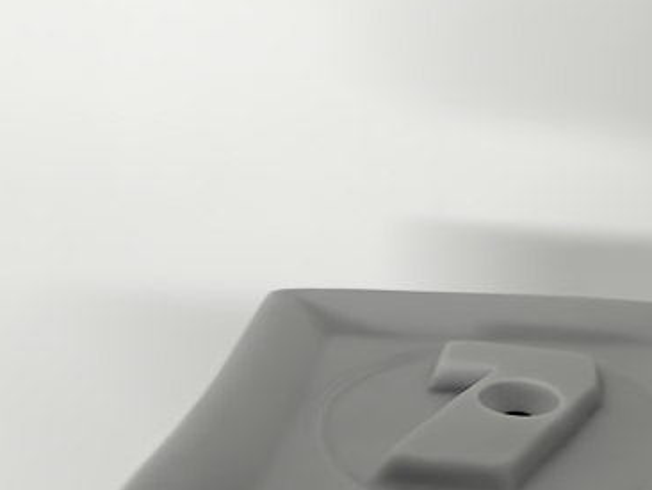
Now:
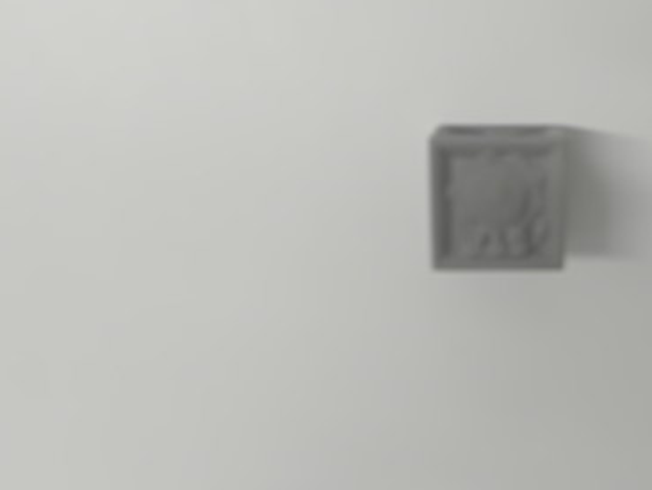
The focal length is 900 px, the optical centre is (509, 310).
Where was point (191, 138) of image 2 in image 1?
out of view
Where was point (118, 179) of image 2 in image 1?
out of view
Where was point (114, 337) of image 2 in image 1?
out of view
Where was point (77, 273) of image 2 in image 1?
out of view
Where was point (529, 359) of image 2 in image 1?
out of view
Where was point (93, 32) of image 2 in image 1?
out of view
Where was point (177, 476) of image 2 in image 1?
out of view
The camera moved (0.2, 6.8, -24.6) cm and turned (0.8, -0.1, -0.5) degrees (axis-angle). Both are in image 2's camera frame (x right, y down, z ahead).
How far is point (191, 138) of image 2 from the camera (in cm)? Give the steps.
Same point in image 1: out of view, so can't triangulate
Depth ≈ 39.7 cm
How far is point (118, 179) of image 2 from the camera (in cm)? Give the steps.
Same point in image 1: out of view, so can't triangulate
Depth ≈ 40.2 cm
